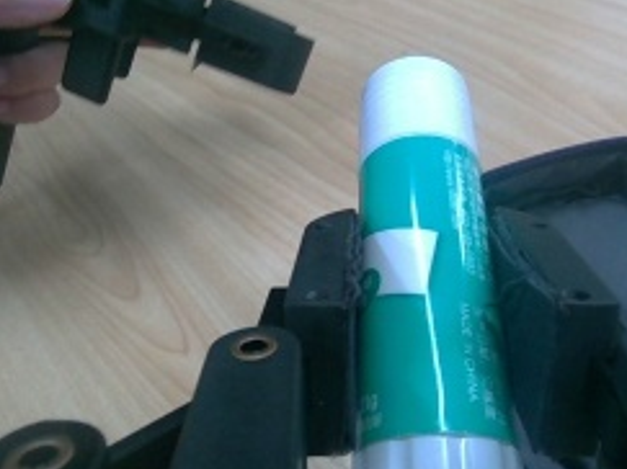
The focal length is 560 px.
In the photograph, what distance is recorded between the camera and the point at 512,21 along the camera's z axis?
1.135 ft

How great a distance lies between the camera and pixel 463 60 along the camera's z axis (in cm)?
32.6

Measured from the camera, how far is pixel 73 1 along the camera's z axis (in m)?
0.182

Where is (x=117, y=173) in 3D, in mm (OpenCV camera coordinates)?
(-102, -32, 309)

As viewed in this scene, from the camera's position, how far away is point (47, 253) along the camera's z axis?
277mm

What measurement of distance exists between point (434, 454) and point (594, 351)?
0.025m

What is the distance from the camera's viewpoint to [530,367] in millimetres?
76

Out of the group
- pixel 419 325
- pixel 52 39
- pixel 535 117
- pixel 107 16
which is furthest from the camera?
pixel 535 117

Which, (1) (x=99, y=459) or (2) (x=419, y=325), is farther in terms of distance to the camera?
(2) (x=419, y=325)

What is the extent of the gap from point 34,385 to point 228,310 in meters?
0.077

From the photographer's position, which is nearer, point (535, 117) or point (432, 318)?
point (432, 318)

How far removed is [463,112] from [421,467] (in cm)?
8.3

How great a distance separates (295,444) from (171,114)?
30.7 centimetres

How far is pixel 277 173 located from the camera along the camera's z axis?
0.939ft

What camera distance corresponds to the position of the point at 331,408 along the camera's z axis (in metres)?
0.077

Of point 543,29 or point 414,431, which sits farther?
point 543,29

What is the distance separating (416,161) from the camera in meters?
0.102

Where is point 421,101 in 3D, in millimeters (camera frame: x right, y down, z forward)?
(24, -29, 120)

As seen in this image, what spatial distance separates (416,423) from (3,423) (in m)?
0.198

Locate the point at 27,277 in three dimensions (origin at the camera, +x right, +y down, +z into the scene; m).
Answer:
(-0.128, 0.019, 0.269)

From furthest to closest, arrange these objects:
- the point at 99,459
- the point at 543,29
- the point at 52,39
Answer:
the point at 543,29 → the point at 52,39 → the point at 99,459

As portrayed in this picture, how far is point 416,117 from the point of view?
0.115 m
